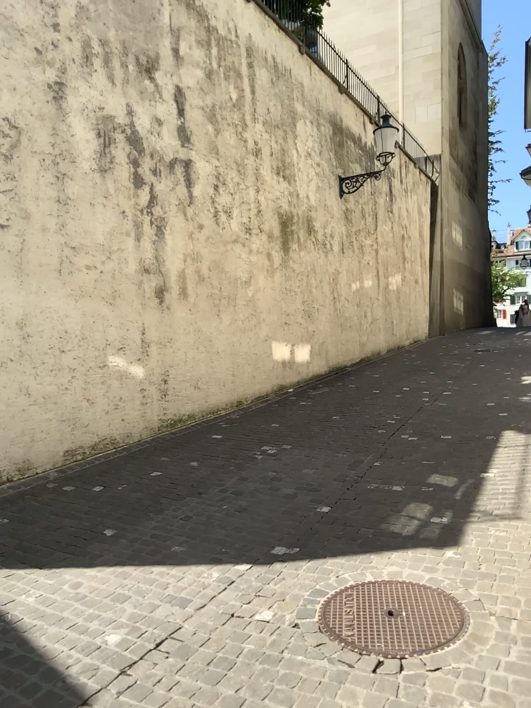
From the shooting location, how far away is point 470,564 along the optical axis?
3473mm

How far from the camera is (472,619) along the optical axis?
2.85 meters

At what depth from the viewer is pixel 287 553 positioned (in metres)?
3.77

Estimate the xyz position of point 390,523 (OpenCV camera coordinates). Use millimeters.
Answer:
(859, 1190, 4105)

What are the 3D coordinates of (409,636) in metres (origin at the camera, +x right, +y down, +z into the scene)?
(0.66, 1.32, 2.74)

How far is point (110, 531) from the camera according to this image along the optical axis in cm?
409

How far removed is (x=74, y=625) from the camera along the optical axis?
291 centimetres

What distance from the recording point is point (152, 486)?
491cm

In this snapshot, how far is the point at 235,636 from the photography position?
2.81 meters

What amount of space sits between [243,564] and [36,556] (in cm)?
129

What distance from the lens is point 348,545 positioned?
151 inches

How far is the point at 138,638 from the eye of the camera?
2.81 metres

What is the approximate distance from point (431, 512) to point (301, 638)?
5.87 ft

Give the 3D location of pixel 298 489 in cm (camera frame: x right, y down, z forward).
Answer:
(26, 113, 483)
